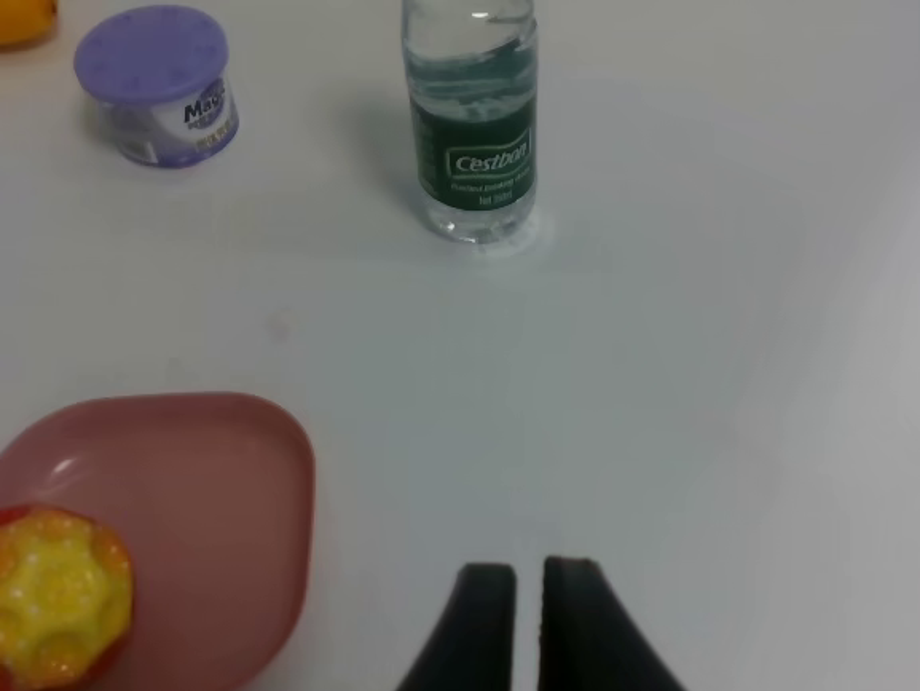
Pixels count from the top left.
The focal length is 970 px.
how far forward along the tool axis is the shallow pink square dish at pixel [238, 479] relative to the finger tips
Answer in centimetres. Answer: 25.6 centimetres
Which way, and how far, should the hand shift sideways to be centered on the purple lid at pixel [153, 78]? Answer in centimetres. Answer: 16.1 centimetres to the left
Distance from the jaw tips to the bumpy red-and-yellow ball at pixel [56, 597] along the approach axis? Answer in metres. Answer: 0.168 metres
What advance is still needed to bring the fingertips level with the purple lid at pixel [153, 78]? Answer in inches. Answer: 15.3 inches
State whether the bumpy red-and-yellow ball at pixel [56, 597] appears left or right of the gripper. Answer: left
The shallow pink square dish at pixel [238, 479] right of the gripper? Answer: nope
